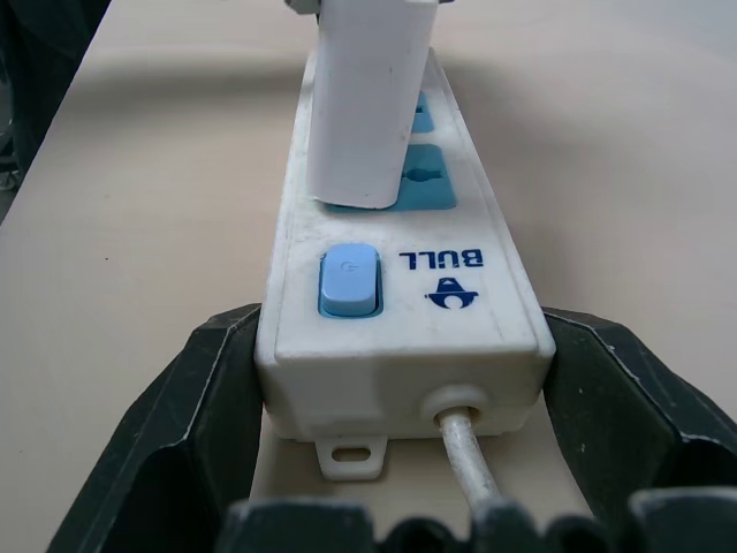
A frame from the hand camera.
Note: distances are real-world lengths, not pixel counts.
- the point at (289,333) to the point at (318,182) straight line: 38 millimetres
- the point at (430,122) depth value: 136 millimetres
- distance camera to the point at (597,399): 71 millimetres
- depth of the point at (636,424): 63 millimetres
